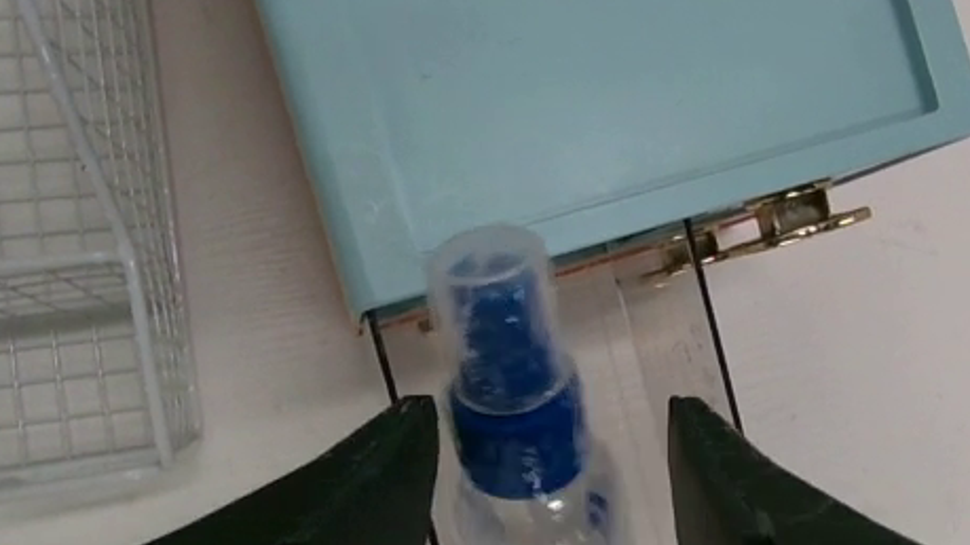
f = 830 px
* **measured depth of the teal box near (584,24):** 183 mm.
